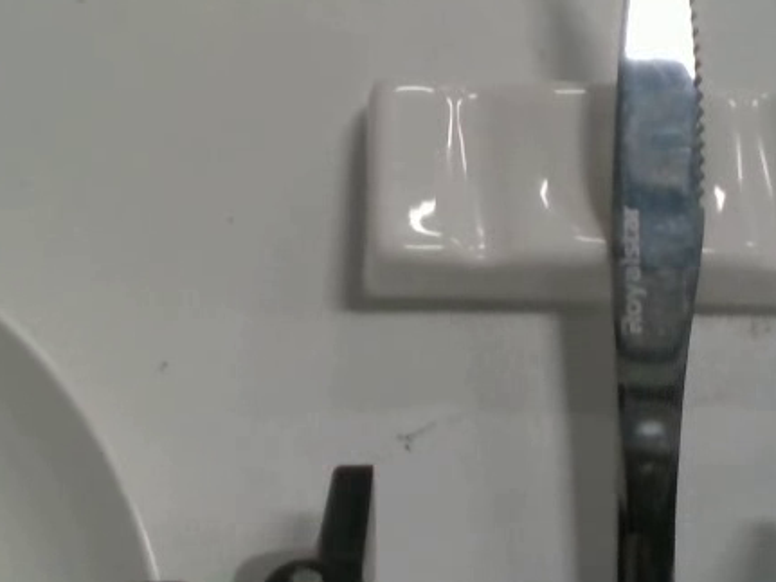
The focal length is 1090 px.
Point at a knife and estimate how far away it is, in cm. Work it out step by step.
Pixel: (658, 217)
Edge pixels: (614, 278), (697, 278)
Span in pixels = 697 − 614 = 83 px
True span ≈ 1.6 cm
Distance from the camera = focal length × true span / span in pixels = 1090 × 1.6 / 83 = 21.0 cm
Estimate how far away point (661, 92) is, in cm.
21.3
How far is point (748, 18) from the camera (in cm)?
24.6
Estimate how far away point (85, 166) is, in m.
0.23
